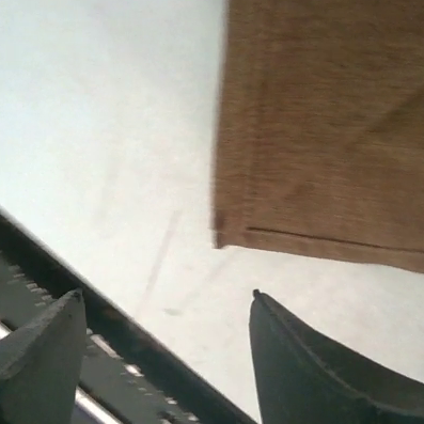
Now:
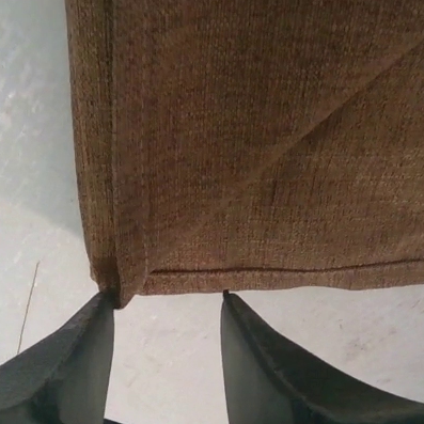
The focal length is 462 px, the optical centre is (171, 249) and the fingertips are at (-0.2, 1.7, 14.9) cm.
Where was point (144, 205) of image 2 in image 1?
[249, 159]
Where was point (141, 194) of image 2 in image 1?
[248, 148]
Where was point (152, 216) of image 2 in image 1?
[254, 172]
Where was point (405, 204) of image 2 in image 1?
out of view
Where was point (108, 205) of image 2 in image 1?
[225, 159]
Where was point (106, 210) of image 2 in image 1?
[223, 166]
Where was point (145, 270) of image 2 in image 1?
[244, 225]
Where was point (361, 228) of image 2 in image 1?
out of view
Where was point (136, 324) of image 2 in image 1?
[237, 280]
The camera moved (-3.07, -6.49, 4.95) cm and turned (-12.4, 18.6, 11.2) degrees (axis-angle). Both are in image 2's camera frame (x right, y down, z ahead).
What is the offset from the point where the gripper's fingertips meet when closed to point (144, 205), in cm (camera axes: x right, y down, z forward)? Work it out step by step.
Same point in image 1: (249, 159)
Lens distortion: small
With the camera's turn undone = (249, 159) rotated by (12.4, -18.6, -11.2) degrees = (67, 48)
Shift in y = 48 - 205 = -157 px
Pixels from centre = 48 - 249 = -201 px
Depth = (focal length × move down - pixels from centre × move ahead) / shift = (462 × (-6.49) - (-201) × 4.95) / (-157) = (-2998.38 - (-994.95)) / (-157) = -2003.43 / (-157) = 12.8 cm
Right of the camera = (x - centre x) × depth / focal length = (144 - 171) × 12.8 / 462 = -0.7 cm
Down from the camera = (y - centre y) × depth / focal length = (205 - 249) × 12.8 / 462 = -1.2 cm
From the fingertips = (right, down, depth) - fingertips = (-0.7, -1.2, 12.8) - (-0.2, 1.7, 14.9) = (-0.5, -2.9, -2.1) cm
Would the fingertips close on that exact spot? no
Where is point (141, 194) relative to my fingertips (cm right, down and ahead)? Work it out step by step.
Same point in image 1: (248, 148)
Lens distortion: small
With the camera's turn undone = (248, 148) rotated by (12.4, -18.6, -11.2) degrees = (64, 36)
Shift in y = 36 - 194 = -158 px
Pixels from centre = 36 - 249 = -213 px
Depth = (focal length × move down - pixels from centre × move ahead) / shift = (462 × (-6.49) - (-213) × 4.95) / (-158) = (-2998.38 - (-1054.35)) / (-158) = -1944.03 / (-158) = 12.3 cm
Right of the camera = (x - centre x) × depth / focal length = (141 - 171) × 12.3 / 462 = -0.8 cm
Down from the camera = (y - centre y) × depth / focal length = (194 - 249) × 12.3 / 462 = -1.5 cm
From the fingertips = (right, down, depth) - fingertips = (-0.8, -1.5, 12.3) - (-0.2, 1.7, 14.9) = (-0.6, -3.2, -2.6) cm
Would the fingertips close on that exact spot? no
